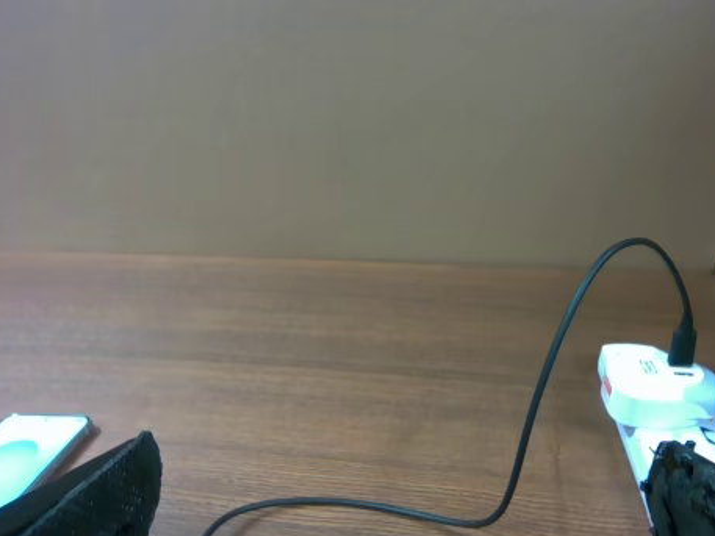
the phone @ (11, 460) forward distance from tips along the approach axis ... 181 mm
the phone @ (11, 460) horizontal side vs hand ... left
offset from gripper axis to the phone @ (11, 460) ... 263 mm to the left / 178 mm down
